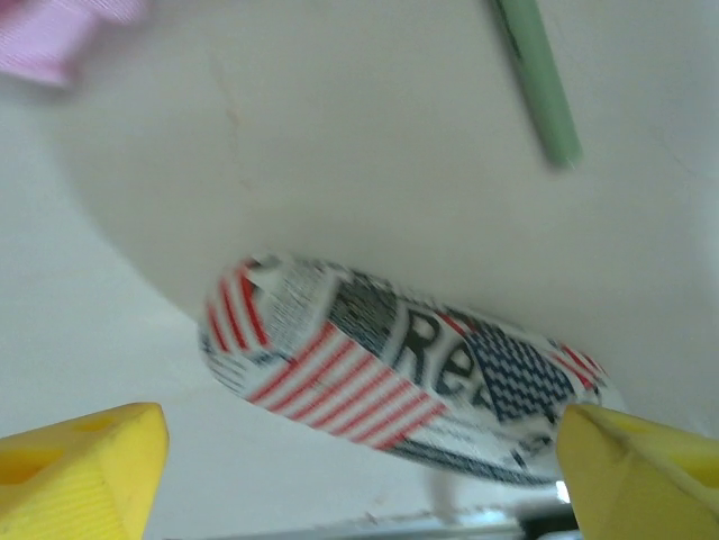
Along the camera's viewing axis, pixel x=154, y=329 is 18 cm out.
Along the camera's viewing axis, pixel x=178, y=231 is 16 cm out.
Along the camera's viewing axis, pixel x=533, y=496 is 21 cm out.
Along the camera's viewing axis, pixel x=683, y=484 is 6 cm out.
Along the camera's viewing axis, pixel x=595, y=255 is 17 cm out.
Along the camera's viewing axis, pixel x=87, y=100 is 15 cm out.
